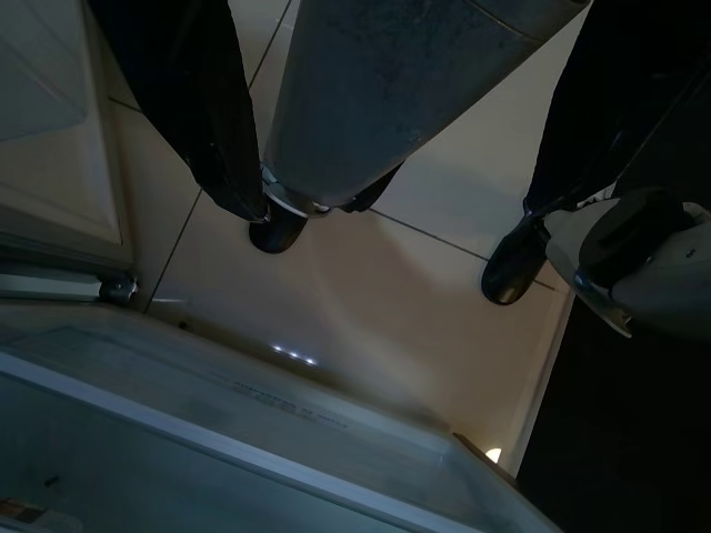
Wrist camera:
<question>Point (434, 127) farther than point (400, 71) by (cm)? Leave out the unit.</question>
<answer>2.5</answer>
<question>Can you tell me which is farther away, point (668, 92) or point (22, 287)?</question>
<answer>point (22, 287)</answer>
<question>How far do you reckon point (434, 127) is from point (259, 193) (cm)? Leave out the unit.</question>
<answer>6.5</answer>
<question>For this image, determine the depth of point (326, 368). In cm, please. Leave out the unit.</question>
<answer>60.6</answer>
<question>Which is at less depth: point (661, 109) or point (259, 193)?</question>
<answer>point (661, 109)</answer>
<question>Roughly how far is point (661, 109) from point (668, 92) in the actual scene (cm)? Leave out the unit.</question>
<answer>0.3</answer>
